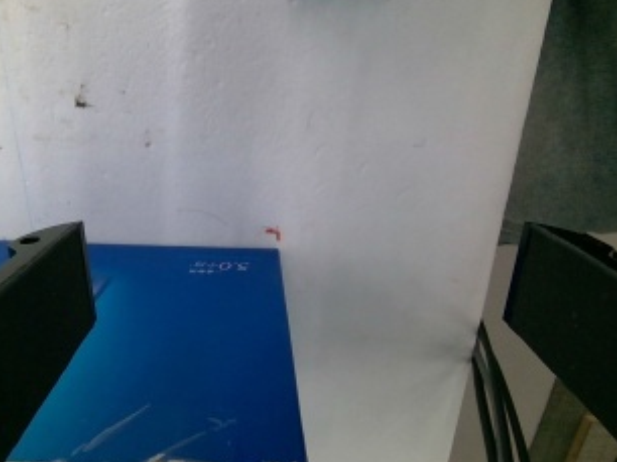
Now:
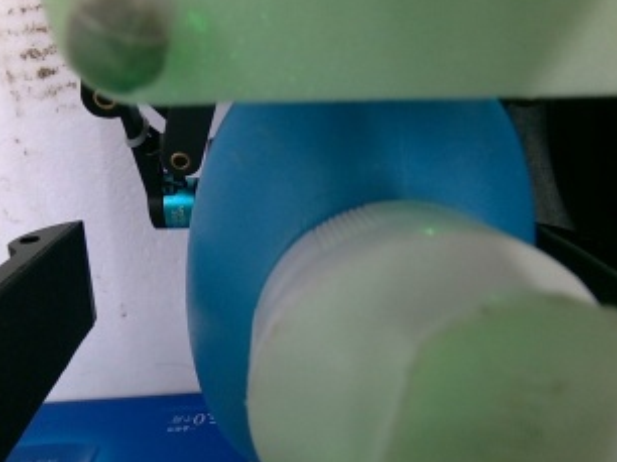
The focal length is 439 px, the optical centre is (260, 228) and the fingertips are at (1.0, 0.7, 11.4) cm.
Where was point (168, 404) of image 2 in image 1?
[191, 252]
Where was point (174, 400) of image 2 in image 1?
[198, 250]
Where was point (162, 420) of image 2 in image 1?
[183, 264]
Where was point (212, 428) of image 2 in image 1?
[241, 273]
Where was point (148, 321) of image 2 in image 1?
[175, 155]
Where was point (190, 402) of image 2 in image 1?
[216, 253]
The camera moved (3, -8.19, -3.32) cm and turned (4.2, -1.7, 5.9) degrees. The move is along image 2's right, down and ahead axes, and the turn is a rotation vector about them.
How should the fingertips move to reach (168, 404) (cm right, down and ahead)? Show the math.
Match in image 1: (191, 252)
Lens distortion: small
With the camera's turn undone = (191, 252) rotated by (-4.2, 1.7, -5.9) degrees = (208, 291)
Disparity in y = 291 − 404 = -113 px
Pixels from centre = 291 − 228 = 63 px
Depth = (focal length × move down − pixels from centre × move ahead) ÷ disparity = (439 × (-8.19) − 63 × (-3.32)) ÷ (-113) = (-3595.41 − (-209.16)) ÷ (-113) = -3386.25 ÷ (-113) = 30.0 cm
Right of the camera = (x − centre x) × depth ÷ focal length = (168 − 260) × 30.0 ÷ 439 = -6.3 cm
Down from the camera = (y − centre y) × depth ÷ focal length = (404 − 228) × 30.0 ÷ 439 = 12.0 cm
Offset = (right, down, depth) − fingertips = (-6.3, 12.0, 30.0) − (1.0, 0.7, 11.4) = (-7.3, 11.3, 18.6) cm
Would closing now pinch that exact spot? no
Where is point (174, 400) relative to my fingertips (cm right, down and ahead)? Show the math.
Match in image 1: (198, 250)
Lens distortion: small
With the camera's turn undone = (198, 250) rotated by (-4.2, 1.7, -5.9) degrees = (215, 288)
Disparity in y = 288 − 400 = -112 px
Pixels from centre = 288 − 228 = 60 px
Depth = (focal length × move down − pixels from centre × move ahead) ÷ disparity = (439 × (-8.19) − 60 × (-3.32)) ÷ (-112) = (-3595.41 − (-199.2)) ÷ (-112) = -3396.21 ÷ (-112) = 30.3 cm
Right of the camera = (x − centre x) × depth ÷ focal length = (174 − 260) × 30.3 ÷ 439 = -5.9 cm
Down from the camera = (y − centre y) × depth ÷ focal length = (400 − 228) × 30.3 ÷ 439 = 11.9 cm
Offset = (right, down, depth) − fingertips = (-5.9, 11.9, 30.3) − (1.0, 0.7, 11.4) = (-6.9, 11.2, 18.9) cm
Would closing now pinch that exact spot? no
